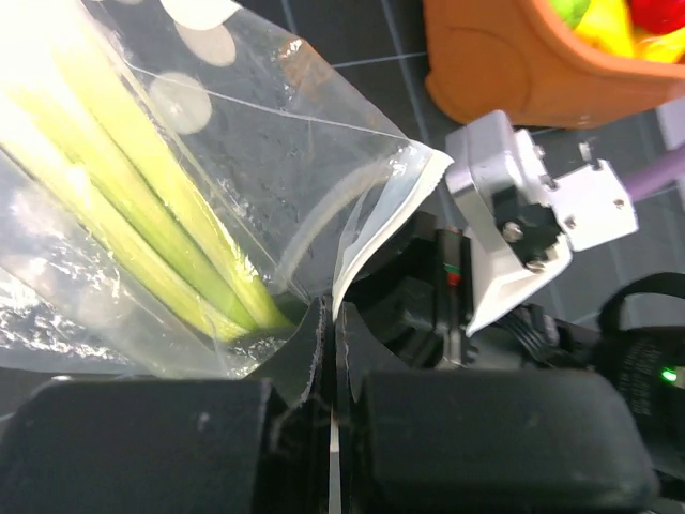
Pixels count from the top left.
[request] how far between the surface at (221,292) and the surface at (396,283)
[reply] 3.4 inches
[request] What is the true 3D distance from the surface at (241,74) to the surface at (583,123)?
[reply] 14.3 inches
[request] need distance the surface at (559,156) to the surface at (422,274)
[reply] 14.8 inches
[request] what depth is the surface at (559,156) at
[reply] 18.8 inches
[request] How much distance separates the camera from the surface at (241,74)?
[reply] 11.2 inches
